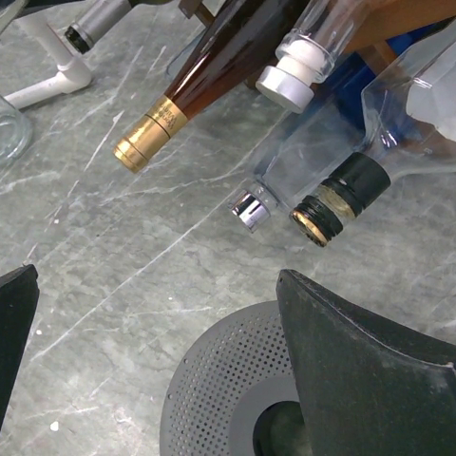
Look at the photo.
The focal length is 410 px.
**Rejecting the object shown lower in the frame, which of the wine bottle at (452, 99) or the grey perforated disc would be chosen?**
the wine bottle

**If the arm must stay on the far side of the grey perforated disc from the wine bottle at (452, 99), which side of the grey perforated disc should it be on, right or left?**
left

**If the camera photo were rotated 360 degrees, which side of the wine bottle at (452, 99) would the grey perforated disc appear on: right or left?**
left

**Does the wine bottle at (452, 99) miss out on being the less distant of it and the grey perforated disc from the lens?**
no

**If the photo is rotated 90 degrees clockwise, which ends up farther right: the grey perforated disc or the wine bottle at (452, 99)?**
the wine bottle

